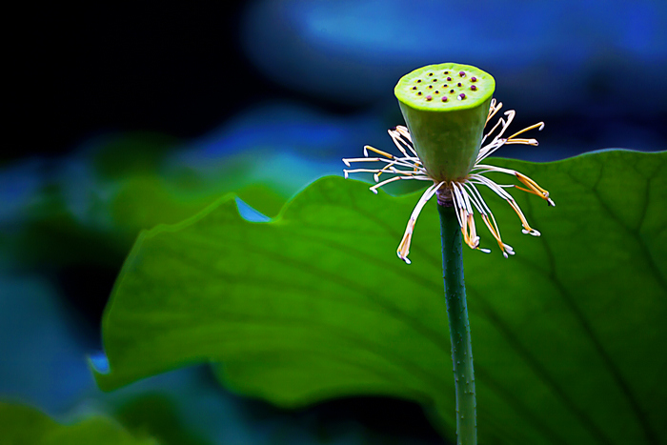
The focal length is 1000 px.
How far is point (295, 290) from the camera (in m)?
0.495
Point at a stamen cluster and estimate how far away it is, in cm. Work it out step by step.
Pixel: (457, 187)
Edge pixels: (345, 171), (547, 192)
Size in pixels = √((547 - 345)² + (192 - 171)²) = 203 px
Real size ≈ 7.6 cm
Depth = focal length · real size / size in pixels = 1000 · 7.6 / 203 = 37.4 cm
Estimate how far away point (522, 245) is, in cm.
47.5
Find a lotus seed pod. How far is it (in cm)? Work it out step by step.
Pixel: (446, 115)
Edge pixels: (444, 63), (449, 180)
Size in pixels = √((449 - 444)² + (180 - 63)²) = 117 px
Real size ≈ 4.0 cm
Depth = focal length · real size / size in pixels = 1000 · 4.0 / 117 = 34.2 cm
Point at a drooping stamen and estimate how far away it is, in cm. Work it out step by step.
Pixel: (413, 221)
Edge pixels: (399, 257), (434, 184)
Size in pixels = √((434 - 399)² + (257 - 184)²) = 81 px
Real size ≈ 2.8 cm
Depth = focal length · real size / size in pixels = 1000 · 2.8 / 81 = 34.6 cm
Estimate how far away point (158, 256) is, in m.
0.489
